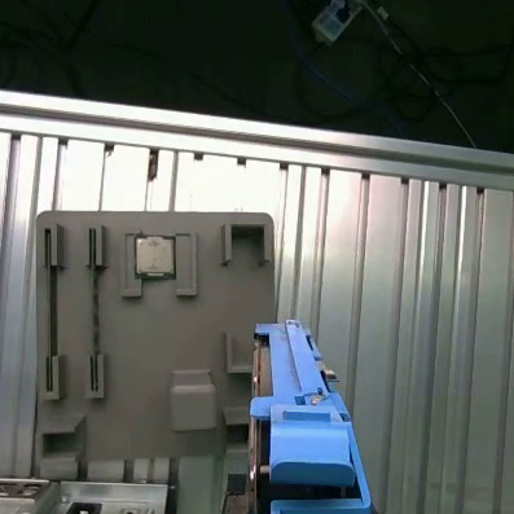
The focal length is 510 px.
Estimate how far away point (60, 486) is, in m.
0.436
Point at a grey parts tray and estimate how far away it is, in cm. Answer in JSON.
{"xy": [153, 299], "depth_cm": 45.0}
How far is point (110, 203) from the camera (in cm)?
45.6
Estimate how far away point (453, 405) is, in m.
0.498
